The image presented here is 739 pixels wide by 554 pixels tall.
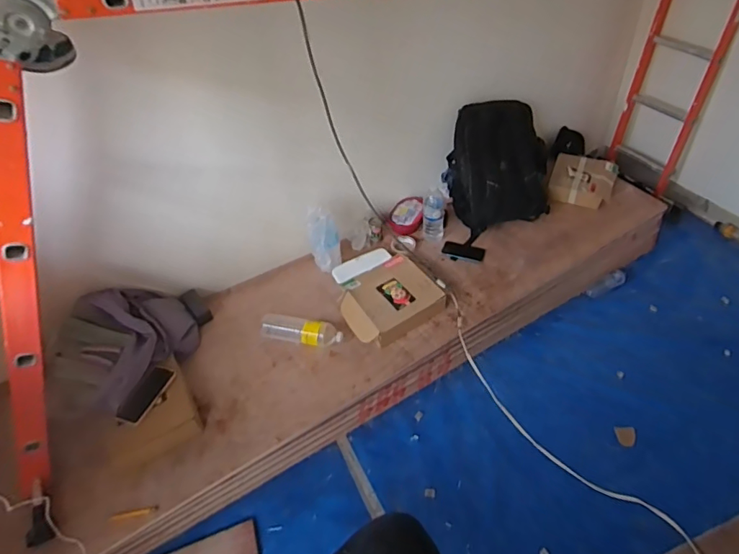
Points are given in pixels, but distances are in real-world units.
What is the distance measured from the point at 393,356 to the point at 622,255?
3.607 feet

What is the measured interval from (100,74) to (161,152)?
263 millimetres

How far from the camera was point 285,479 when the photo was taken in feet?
4.946

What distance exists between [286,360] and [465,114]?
43.68 inches

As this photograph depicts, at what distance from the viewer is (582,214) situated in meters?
1.875

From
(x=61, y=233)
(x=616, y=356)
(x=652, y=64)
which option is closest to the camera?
(x=61, y=233)

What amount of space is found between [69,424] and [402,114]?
1453 millimetres

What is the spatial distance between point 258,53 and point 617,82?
167.6 cm

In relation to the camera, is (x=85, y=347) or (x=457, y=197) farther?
(x=457, y=197)

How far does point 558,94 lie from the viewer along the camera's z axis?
2128 millimetres

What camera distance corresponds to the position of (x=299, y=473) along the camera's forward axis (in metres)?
1.515

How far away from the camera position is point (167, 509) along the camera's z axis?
1304mm

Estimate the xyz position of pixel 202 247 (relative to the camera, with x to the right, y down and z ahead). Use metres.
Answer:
(-0.531, -0.106, 1.652)

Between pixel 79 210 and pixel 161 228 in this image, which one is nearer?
pixel 79 210

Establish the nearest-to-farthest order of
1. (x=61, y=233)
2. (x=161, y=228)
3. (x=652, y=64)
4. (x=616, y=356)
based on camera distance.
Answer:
1. (x=61, y=233)
2. (x=161, y=228)
3. (x=616, y=356)
4. (x=652, y=64)

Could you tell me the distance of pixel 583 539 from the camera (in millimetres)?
1248

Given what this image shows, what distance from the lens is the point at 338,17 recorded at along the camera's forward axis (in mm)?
1692

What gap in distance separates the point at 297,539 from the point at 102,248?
996 mm

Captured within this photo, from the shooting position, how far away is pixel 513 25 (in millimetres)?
1915

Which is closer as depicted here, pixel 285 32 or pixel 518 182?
pixel 285 32

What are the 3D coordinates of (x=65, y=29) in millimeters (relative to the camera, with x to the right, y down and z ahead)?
(-631, -525, 1057)

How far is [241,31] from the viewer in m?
1.268

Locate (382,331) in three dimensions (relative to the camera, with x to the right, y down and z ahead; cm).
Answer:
(5.0, 15.9, 150.5)
